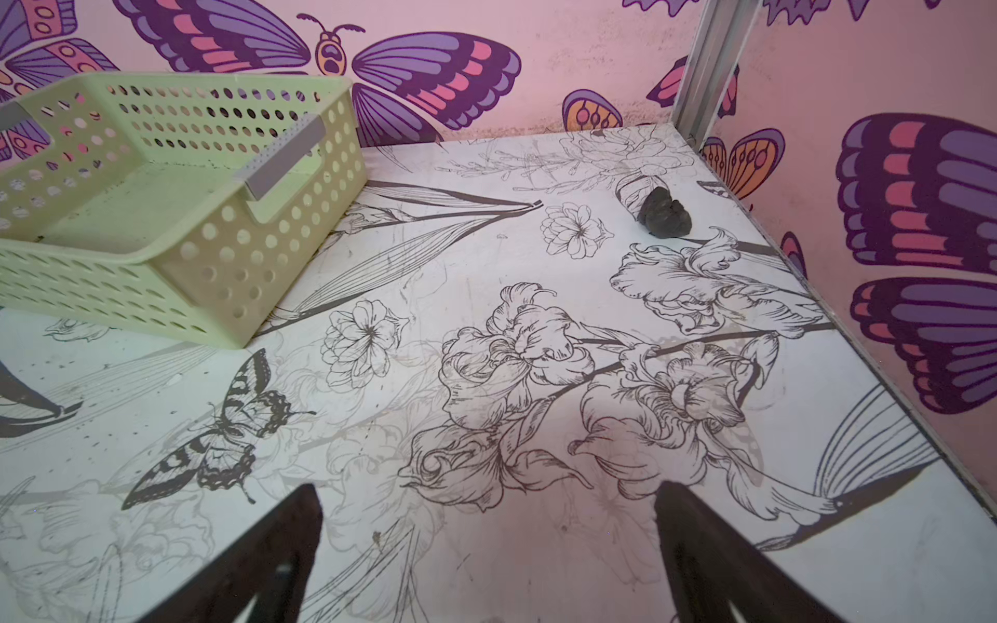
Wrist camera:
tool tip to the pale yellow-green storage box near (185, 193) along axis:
0.286 metres
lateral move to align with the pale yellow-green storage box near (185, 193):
0.300 metres left
